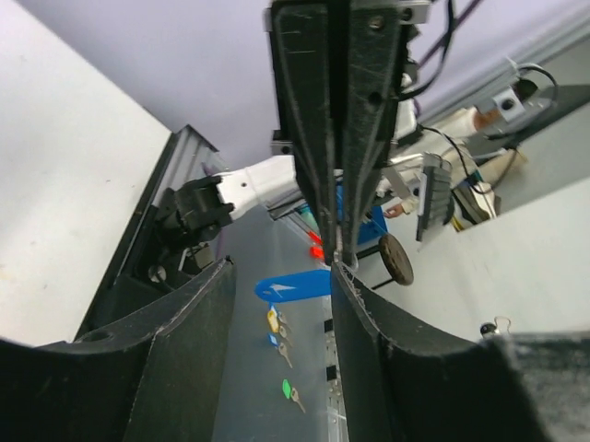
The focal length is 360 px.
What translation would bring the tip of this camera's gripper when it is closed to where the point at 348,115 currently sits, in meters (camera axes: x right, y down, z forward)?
(0.032, -0.071, 0.027)

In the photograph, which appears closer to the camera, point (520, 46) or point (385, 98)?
point (385, 98)

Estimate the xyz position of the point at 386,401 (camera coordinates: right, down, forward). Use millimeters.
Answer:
(15, 29, 60)

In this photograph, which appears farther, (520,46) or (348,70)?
(520,46)

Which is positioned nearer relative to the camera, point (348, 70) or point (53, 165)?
point (348, 70)

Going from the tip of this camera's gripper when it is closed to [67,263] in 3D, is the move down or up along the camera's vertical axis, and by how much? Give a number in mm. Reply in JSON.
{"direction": "down", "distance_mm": 33}

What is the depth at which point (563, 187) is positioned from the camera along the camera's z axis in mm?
2426

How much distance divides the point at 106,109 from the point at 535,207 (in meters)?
2.472

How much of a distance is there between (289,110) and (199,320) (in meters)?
0.123

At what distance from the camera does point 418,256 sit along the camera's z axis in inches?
102.76

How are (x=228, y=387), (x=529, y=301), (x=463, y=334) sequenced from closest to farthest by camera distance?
(x=228, y=387) → (x=529, y=301) → (x=463, y=334)

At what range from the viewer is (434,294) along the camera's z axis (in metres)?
2.381

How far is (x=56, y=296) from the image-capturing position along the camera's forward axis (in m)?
0.436

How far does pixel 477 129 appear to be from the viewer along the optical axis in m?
0.744

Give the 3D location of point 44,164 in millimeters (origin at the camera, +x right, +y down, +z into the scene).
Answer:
(-346, -85, 499)

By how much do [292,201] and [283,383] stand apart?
422 mm

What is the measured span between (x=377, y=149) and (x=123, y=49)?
0.671 m

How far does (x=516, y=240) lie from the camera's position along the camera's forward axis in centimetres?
222.7

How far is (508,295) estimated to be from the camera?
209.0 cm

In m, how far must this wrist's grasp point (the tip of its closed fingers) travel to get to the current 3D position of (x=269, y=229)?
0.746

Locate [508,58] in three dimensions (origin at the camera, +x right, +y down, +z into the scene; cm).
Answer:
(39.6, -30.7, 65.9)

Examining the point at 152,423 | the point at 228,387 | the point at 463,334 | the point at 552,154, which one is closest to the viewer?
the point at 152,423

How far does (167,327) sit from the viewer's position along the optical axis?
0.262 feet

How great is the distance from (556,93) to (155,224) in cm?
69.8

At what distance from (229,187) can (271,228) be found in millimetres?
376

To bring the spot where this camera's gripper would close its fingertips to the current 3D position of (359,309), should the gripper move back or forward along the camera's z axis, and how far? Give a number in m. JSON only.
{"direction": "back", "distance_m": 0.059}

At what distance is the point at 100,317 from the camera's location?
0.468 m
